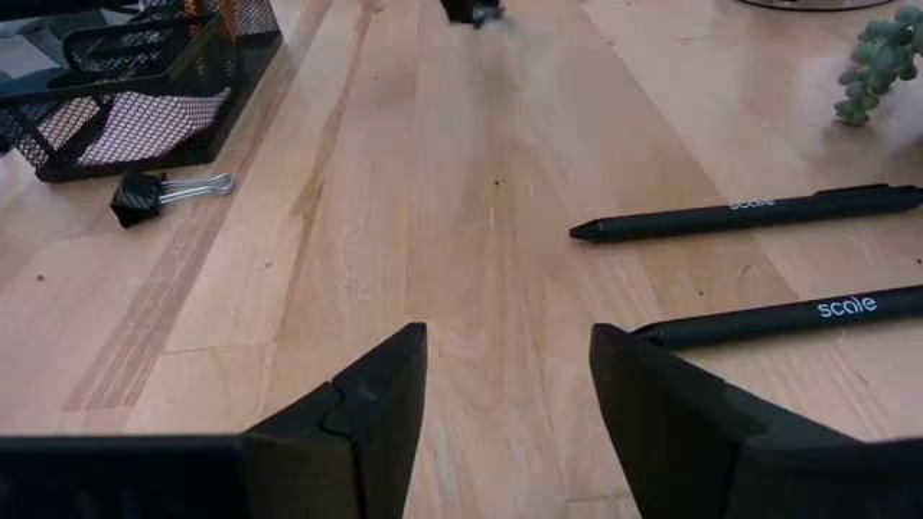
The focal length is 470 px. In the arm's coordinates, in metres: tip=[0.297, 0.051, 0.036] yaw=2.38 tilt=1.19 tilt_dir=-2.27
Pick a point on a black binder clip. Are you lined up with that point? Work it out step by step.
Black binder clip: at (146, 192)
Spot straight below the gripper: (518, 432)
Error right in the image ≈ -0.179 m
Error up in the image ≈ 0.129 m
Image right, in the arm's axes = (cos(yaw), sin(yaw)) = (cos(2.38), sin(2.38)) = (-0.724, 0.690)
Image up, in the arm's axes = (-sin(yaw), cos(yaw)) = (-0.690, -0.724)
Move = error right × image right + error up × image up = -0.179 × (-0.724, 0.690) + 0.129 × (-0.690, -0.724) = (0.041, -0.217) m
New position = tip + move = (0.297, 0.051) + (0.041, -0.217) = (0.338, -0.166) m
Distance to move = √(0.041² + (-0.217)²) = 0.221 m
Lined up (within 0.02 m)? 0.221 ≥ 0.02, so no
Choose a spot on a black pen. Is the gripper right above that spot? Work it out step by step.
Black pen: at (876, 199)
Spot straight below the gripper: (518, 432)
Error right in the image ≈ 0.151 m
Error up in the image ≈ 0.088 m
Image right, in the arm's axes = (cos(yaw), sin(yaw)) = (cos(2.38), sin(2.38)) = (-0.724, 0.690)
Image up, in the arm's axes = (-sin(yaw), cos(yaw)) = (-0.690, -0.724)
Move = error right × image right + error up × image up = 0.151 × (-0.724, 0.690) + 0.088 × (-0.690, -0.724) = (-0.170, 0.040) m
New position = tip + move = (0.297, 0.051) + (-0.170, 0.040) = (0.127, 0.091) m
Distance to move = √((-0.170)² + 0.040²) = 0.175 m
Lined up (within 0.02 m)? 0.175 ≥ 0.02, so no
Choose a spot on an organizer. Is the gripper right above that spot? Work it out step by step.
Organizer: at (136, 110)
Spot straight below the gripper: (518, 432)
Error right in the image ≈ -0.229 m
Error up in the image ≈ 0.218 m
Image right, in the arm's axes = (cos(yaw), sin(yaw)) = (cos(2.38), sin(2.38)) = (-0.724, 0.690)
Image up, in the arm's axes = (-sin(yaw), cos(yaw)) = (-0.690, -0.724)
Move = error right × image right + error up × image up = -0.229 × (-0.724, 0.690) + 0.218 × (-0.690, -0.724) = (0.015, -0.316) m
New position = tip + move = (0.297, 0.051) + (0.015, -0.316) = (0.312, -0.265) m
Distance to move = √(0.015² + (-0.316)²) = 0.316 m
Lined up (within 0.02 m)? 0.316 ≥ 0.02, so no
